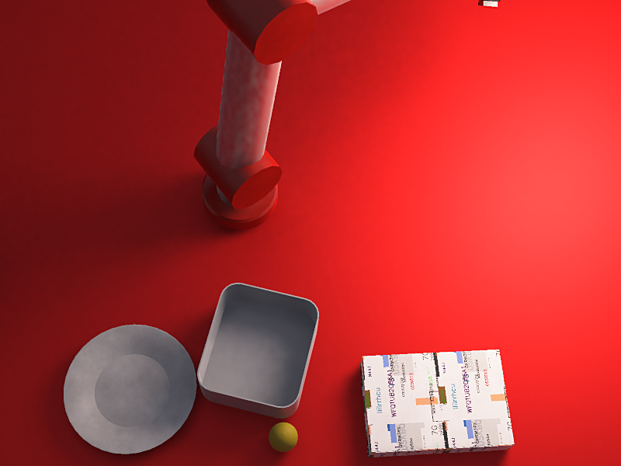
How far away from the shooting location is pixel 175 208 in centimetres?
143.4

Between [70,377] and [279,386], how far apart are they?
31.7cm

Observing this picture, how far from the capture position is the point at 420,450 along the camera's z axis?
4.083 ft

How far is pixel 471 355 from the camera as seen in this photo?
1.308m

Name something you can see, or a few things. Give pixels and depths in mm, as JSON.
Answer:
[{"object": "ball", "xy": [283, 436], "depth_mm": 1237}, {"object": "plate", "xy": [130, 389], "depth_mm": 1297}]

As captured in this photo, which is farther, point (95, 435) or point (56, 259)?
point (56, 259)

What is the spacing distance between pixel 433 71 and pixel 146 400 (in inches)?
30.79

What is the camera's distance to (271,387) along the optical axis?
1.308 m

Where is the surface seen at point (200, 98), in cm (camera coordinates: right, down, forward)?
(-19.7, -24.2, 153.0)

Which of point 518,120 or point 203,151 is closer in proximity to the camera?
point 203,151

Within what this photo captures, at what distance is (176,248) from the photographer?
1403mm

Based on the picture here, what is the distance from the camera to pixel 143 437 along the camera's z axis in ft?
4.126

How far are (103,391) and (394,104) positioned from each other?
0.708 meters

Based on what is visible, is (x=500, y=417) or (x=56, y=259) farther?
(x=56, y=259)

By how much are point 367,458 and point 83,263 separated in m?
0.549

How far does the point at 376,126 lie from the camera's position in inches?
59.83

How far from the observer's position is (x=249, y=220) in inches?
54.88

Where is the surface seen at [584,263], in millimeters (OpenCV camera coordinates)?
(458, 51, 1420)
